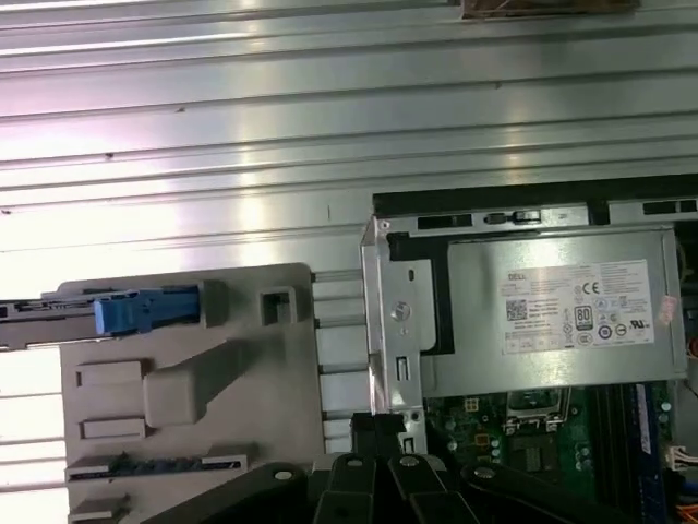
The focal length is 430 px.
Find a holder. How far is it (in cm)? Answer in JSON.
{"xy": [219, 382], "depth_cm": 29.6}
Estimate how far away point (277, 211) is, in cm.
38.0
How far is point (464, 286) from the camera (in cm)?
21.7
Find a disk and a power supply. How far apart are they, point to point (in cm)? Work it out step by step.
Disk: pixel (143, 312), depth ≈ 24.2 cm
Power supply: pixel (567, 311), depth ≈ 21.8 cm
Difference across the image ≈ 22.6 cm
Depth difference = 24.2 - 21.8 = 2.4 cm
Distance = sqrt(difference across the image^2 + depth difference^2) = sqrt(22.6^2 + 2.4^2) = 22.7 cm
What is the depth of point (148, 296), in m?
0.25
